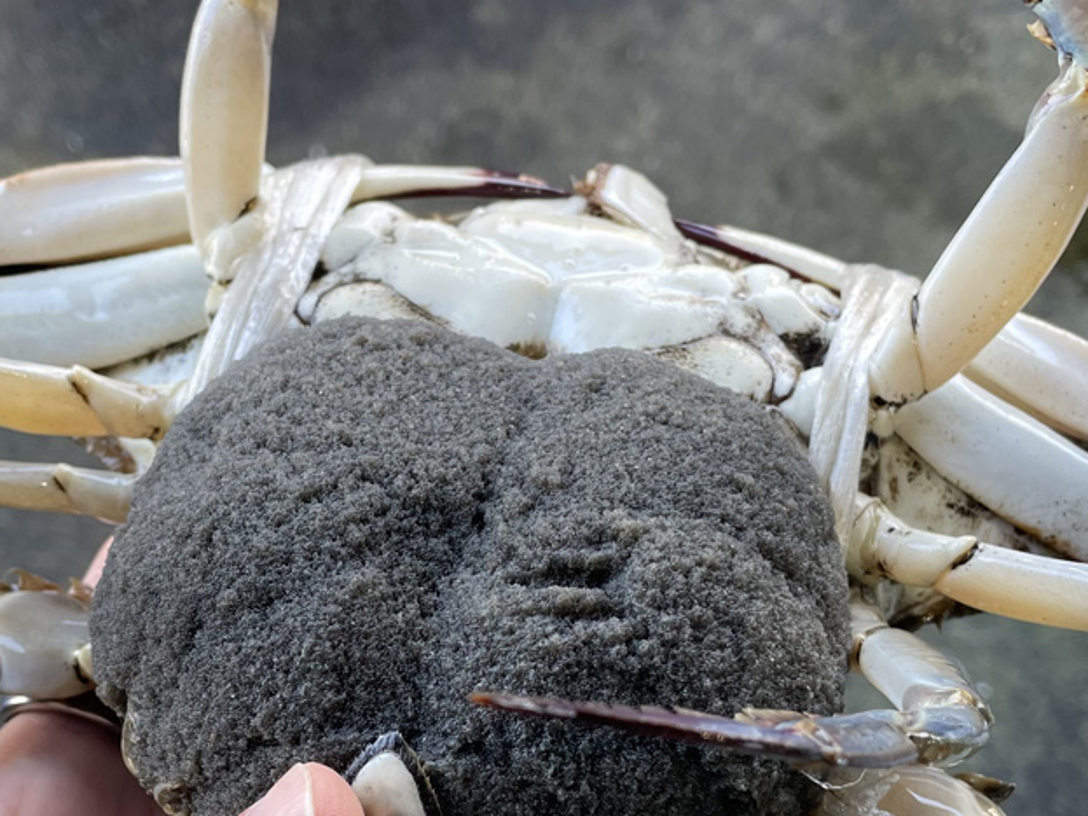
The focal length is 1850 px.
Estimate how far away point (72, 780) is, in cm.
24.4
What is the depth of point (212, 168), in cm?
23.3
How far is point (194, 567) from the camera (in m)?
0.198
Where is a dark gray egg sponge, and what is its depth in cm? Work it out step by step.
Location: (475, 582)
Opposite edges: (114, 551), (847, 635)
Span in pixels = √((847 − 114)² + (635 − 551)²) = 738 px
Real span ≈ 7.9 cm
Distance = focal length × real span ÷ span in pixels = 1850 × 7.9 ÷ 738 = 19.8 cm
